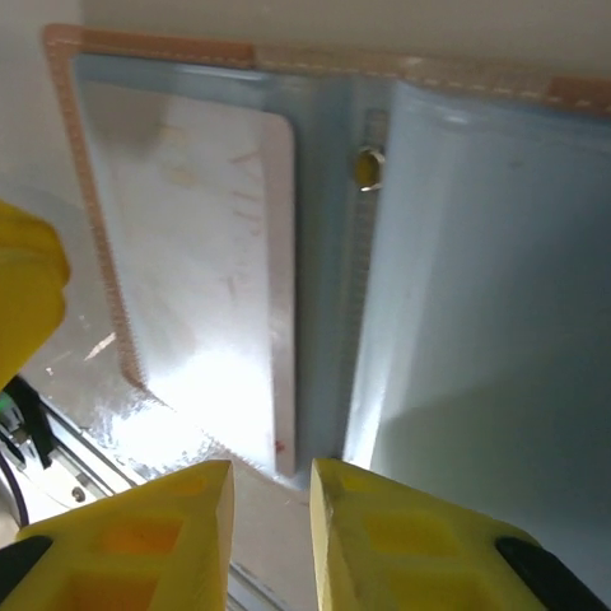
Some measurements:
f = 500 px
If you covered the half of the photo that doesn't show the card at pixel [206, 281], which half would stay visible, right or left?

left

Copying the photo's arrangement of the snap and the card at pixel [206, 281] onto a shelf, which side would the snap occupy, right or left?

right

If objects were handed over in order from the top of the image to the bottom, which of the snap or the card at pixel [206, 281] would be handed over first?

the snap

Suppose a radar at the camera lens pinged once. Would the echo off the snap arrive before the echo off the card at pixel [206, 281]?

yes

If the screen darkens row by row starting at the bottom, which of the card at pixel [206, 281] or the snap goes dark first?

the card

